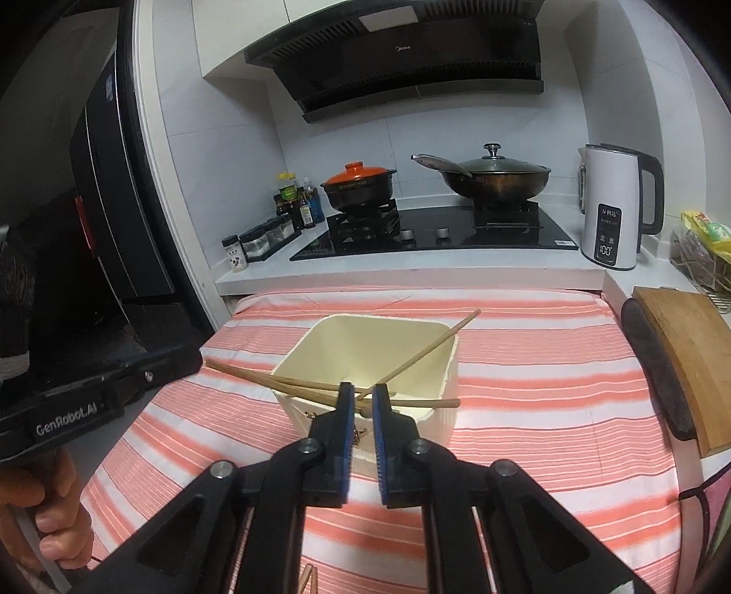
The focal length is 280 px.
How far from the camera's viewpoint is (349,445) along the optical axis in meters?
0.082

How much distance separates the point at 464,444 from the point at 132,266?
129.3cm

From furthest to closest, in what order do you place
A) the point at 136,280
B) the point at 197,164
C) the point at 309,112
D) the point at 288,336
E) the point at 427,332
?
the point at 136,280
the point at 309,112
the point at 197,164
the point at 288,336
the point at 427,332

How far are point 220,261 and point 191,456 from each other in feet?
2.156

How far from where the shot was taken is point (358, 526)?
22.1 centimetres

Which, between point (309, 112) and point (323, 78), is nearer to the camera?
point (323, 78)

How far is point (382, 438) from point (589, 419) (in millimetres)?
315

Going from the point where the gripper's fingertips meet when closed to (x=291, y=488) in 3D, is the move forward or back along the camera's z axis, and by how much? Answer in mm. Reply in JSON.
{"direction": "back", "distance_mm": 70}

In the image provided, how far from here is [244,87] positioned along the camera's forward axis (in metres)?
0.770

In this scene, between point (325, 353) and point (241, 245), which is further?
point (241, 245)

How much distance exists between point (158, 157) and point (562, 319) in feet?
3.370

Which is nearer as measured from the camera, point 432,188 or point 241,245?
point 241,245

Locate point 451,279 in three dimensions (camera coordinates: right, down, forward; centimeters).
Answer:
(18.0, -7.1, 53.0)

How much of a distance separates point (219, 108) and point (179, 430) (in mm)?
1005

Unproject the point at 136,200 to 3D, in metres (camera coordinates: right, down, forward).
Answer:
(-0.746, -0.383, 0.654)

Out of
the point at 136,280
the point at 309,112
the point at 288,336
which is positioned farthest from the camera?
the point at 136,280

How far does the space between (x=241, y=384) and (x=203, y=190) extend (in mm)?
650

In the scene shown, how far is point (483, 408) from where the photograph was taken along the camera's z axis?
0.306 meters

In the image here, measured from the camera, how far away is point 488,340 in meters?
0.404

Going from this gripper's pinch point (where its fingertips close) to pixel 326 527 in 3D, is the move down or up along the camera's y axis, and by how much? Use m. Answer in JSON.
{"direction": "down", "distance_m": 0.179}

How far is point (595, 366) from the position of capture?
28.9 centimetres

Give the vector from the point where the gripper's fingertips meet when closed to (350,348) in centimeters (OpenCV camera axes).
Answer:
(-1.3, 0.4, 20.9)

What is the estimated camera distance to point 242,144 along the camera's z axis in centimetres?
83.8

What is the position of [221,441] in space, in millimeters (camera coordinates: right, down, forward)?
(-202, 182, 342)

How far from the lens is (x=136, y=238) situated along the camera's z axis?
2.507ft

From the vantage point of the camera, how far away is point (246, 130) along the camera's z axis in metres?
0.841

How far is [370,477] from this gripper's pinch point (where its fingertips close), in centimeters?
19.8
